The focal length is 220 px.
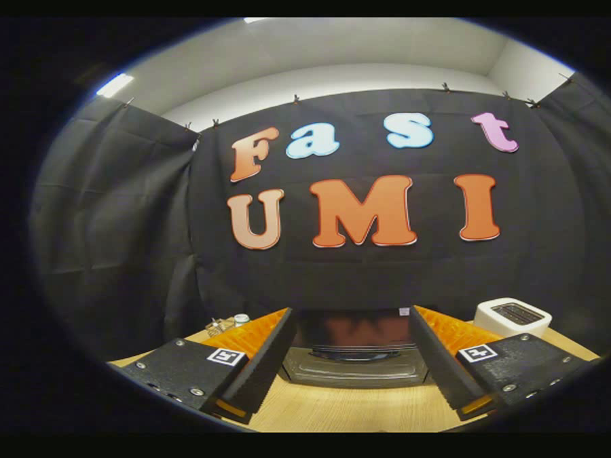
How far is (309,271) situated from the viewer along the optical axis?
33.35 inches

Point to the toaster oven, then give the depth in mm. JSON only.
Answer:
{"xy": [356, 354], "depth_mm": 321}

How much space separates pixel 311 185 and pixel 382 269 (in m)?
0.45

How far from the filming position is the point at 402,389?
296 millimetres

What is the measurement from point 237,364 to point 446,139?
3.054 feet

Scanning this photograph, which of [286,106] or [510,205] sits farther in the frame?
[286,106]

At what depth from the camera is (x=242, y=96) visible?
1.56 m

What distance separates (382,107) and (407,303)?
904 mm

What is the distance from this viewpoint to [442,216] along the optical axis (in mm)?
673

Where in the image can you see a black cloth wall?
[115,225]

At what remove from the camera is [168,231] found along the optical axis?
0.96 metres

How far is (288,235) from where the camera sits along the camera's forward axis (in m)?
0.88

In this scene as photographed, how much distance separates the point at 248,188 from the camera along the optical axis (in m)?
0.94

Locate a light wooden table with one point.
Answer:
(352, 408)

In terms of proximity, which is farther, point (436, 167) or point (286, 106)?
point (286, 106)

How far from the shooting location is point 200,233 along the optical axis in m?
1.03

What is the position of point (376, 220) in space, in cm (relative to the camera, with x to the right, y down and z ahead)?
(24.9, -3.4, 75.8)

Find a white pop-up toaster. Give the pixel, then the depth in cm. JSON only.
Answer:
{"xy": [512, 316], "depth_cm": 31.2}

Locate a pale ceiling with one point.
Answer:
[332, 49]

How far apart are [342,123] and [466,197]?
59.0 cm

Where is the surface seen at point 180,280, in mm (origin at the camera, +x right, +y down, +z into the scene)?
(-657, 289, 990)
